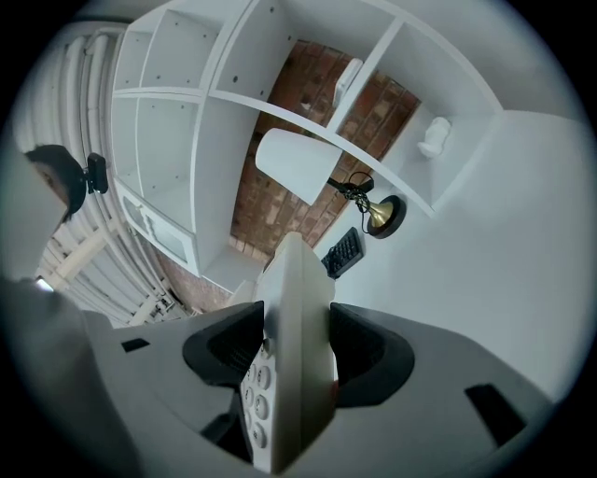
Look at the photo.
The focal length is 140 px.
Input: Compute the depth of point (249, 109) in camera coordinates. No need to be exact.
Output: About 32 cm.
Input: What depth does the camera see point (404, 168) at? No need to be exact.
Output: About 31 cm.
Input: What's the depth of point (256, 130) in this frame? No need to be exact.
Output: About 47 cm.
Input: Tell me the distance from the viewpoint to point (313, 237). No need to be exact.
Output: About 71 cm.
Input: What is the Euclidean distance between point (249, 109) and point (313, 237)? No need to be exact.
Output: About 58 cm.
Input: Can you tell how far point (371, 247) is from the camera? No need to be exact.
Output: About 38 cm.
